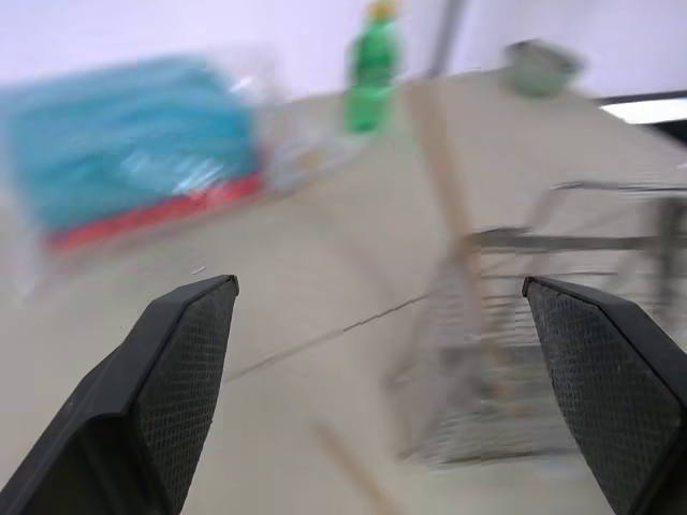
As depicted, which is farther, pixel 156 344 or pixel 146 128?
pixel 146 128

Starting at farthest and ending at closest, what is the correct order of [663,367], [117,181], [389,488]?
[117,181]
[389,488]
[663,367]

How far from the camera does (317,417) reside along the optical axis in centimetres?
29.3

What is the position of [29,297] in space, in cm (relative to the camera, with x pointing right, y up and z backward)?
(-24.8, -3.2, -33.0)

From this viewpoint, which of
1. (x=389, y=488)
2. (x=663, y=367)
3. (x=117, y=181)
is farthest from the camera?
(x=117, y=181)

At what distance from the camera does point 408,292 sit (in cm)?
38.2

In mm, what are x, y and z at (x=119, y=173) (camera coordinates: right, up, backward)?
(-186, 70, -349)

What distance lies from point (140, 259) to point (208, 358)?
0.33 meters

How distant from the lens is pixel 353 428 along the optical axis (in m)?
0.29

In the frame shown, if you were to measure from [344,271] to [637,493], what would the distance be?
331 millimetres

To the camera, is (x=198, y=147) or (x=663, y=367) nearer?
(x=663, y=367)

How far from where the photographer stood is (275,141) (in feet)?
1.45

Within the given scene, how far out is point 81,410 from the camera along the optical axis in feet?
0.19

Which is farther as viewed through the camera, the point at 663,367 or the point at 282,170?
the point at 282,170

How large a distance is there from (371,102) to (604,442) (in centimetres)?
48.3

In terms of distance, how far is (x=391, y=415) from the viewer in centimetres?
29.9

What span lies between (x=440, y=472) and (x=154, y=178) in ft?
1.07

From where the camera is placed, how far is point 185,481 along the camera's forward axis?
0.07 meters

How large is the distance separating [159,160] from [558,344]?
35.8cm

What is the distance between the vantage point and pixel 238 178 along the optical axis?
42.9 cm

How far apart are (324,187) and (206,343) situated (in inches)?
16.13

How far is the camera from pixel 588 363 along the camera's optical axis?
0.08 m

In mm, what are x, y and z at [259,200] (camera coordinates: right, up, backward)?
(-90, 62, -452)
